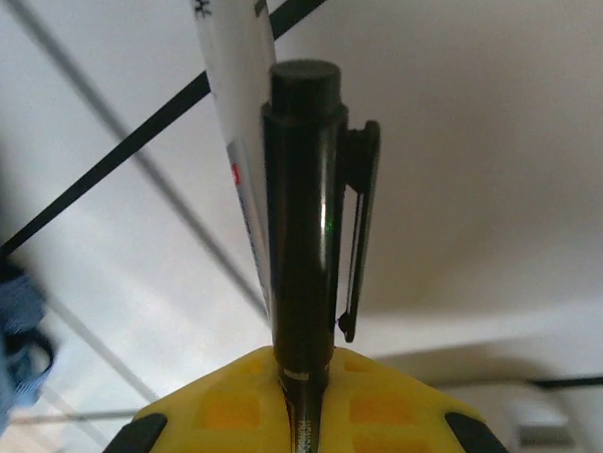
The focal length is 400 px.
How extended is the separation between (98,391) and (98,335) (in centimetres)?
5.6

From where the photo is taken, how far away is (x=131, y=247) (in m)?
0.12

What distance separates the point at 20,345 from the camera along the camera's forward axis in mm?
161

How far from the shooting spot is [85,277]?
0.463 feet

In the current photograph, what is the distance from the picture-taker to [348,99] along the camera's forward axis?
7.3cm

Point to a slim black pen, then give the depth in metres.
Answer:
[303,212], 0.047 metres

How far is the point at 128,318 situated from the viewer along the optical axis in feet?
0.48

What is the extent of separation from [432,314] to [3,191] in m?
0.14

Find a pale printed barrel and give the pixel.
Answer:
(227,91)

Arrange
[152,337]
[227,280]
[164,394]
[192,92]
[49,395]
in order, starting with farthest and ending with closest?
[49,395] > [164,394] > [152,337] > [227,280] > [192,92]

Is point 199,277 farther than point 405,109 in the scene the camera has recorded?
Yes

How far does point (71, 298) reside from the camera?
0.507ft

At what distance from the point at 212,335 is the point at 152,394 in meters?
0.07

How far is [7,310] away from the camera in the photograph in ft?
0.47

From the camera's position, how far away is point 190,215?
0.10 m

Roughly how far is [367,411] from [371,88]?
0.06 meters

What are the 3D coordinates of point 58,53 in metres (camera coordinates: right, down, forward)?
(-0.056, -0.040, 0.089)

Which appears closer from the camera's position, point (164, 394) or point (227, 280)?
point (227, 280)

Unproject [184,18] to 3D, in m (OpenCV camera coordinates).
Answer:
(-0.022, -0.040, 0.075)
